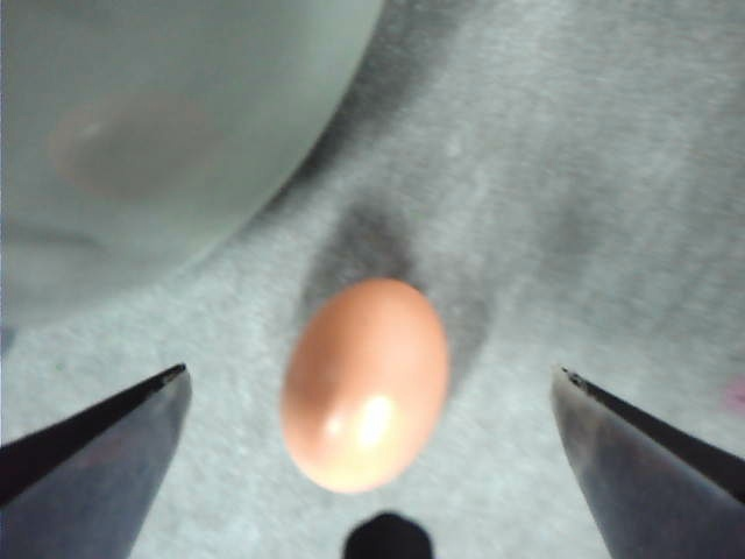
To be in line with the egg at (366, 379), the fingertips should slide four millimetres to the left.
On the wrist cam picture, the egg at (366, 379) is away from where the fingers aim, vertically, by three millimetres up.
